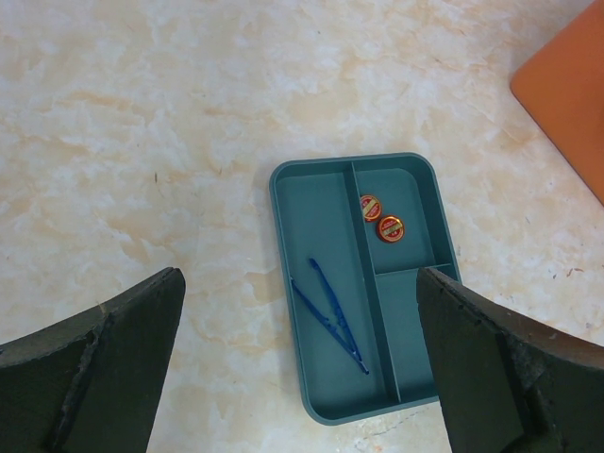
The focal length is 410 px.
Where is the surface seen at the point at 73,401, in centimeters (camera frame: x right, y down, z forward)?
(-4.4, 3.3, 7.7)

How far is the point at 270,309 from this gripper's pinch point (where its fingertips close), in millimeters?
204

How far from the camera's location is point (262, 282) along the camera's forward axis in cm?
34.9

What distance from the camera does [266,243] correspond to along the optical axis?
0.36m

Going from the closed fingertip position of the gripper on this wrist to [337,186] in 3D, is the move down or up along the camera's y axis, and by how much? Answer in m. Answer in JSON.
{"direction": "up", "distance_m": 0.057}

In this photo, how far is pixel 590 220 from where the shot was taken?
1.439 ft

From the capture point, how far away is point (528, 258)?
1.346 feet

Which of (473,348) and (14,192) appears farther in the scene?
(14,192)

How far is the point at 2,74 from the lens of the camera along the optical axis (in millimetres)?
346

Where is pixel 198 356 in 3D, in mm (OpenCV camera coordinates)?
(-83, 103, 324)

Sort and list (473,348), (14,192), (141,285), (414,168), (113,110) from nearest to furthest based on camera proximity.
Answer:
(473,348) < (141,285) < (14,192) < (113,110) < (414,168)

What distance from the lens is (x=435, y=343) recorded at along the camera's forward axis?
0.13 metres

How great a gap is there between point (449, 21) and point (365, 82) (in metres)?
0.14

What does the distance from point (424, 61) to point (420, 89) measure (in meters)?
0.04

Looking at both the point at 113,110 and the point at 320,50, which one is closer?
the point at 113,110

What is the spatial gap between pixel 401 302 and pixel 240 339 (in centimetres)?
14.8

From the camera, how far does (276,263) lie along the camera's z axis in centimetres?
35.6

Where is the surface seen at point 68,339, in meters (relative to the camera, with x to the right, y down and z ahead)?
(-0.048, 0.023, 0.082)

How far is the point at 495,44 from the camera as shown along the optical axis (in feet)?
1.55

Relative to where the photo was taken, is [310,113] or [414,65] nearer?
[310,113]

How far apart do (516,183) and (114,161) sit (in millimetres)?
397

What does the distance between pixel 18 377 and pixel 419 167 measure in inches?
14.63

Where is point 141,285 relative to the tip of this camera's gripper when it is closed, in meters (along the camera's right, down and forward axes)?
(-0.048, -0.001, -0.026)

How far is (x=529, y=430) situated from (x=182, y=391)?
0.29m

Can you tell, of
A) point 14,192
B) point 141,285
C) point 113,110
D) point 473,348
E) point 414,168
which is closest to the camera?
point 473,348

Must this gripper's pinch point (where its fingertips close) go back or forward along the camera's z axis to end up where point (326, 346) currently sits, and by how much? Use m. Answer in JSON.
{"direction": "forward", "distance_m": 0.196}

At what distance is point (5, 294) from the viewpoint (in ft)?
1.00
